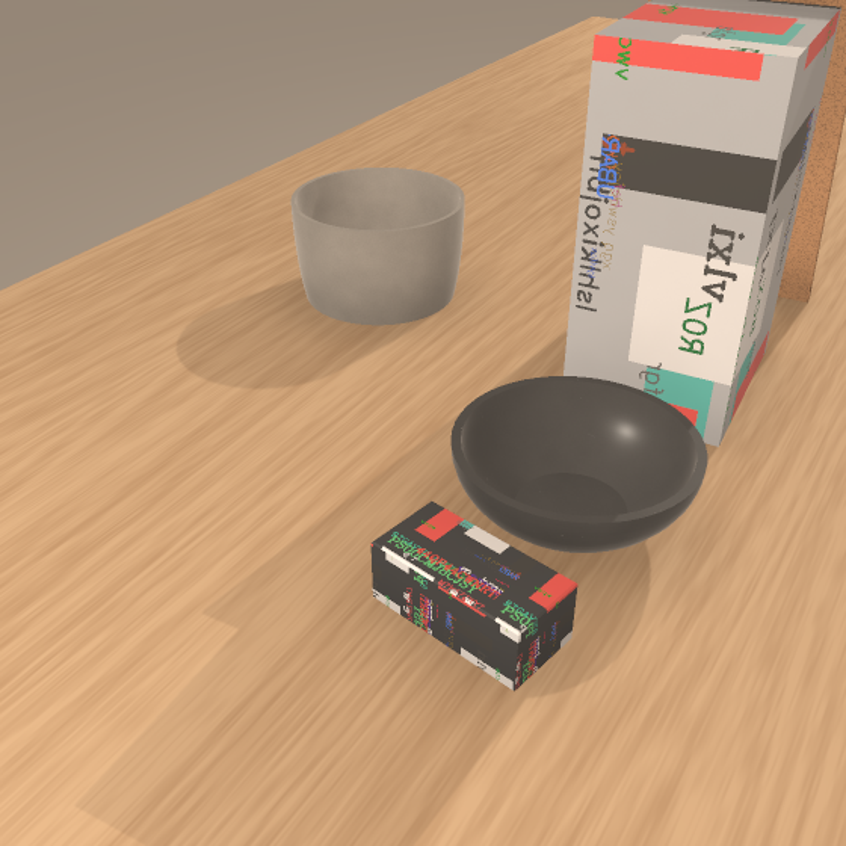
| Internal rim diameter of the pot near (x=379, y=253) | 10.2 cm |
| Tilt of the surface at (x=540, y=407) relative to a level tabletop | 68° |
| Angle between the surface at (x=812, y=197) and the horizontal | 68° |
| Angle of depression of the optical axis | 34° |
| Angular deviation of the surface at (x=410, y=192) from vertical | 1° |
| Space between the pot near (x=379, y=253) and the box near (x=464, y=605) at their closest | 20.7 cm |
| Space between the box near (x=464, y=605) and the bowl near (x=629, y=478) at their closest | 0.9 cm |
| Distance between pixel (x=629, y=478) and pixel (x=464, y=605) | 13.2 cm |
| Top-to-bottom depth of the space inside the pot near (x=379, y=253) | 5.6 cm |
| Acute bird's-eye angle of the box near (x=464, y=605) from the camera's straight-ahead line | 47° |
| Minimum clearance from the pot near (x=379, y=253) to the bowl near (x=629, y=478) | 14.2 cm |
